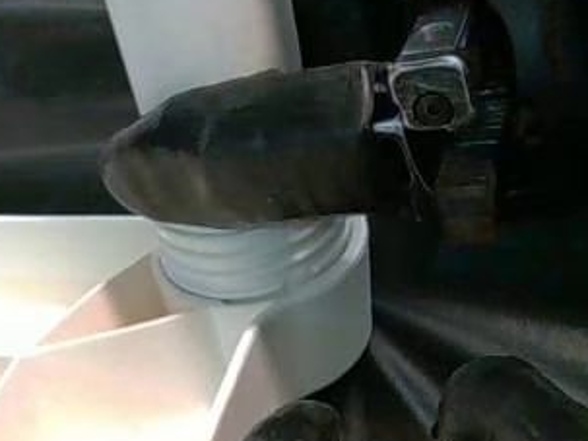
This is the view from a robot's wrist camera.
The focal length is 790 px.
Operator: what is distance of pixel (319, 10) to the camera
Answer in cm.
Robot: 15.2 centimeters
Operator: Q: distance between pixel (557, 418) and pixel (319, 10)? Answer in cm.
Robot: 9.8 centimeters
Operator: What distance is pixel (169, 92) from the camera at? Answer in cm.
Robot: 14.5 centimeters
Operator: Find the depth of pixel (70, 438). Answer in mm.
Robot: 178 millimeters
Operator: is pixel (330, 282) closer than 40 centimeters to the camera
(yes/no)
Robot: yes
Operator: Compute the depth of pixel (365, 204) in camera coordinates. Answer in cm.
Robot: 12.7 centimeters
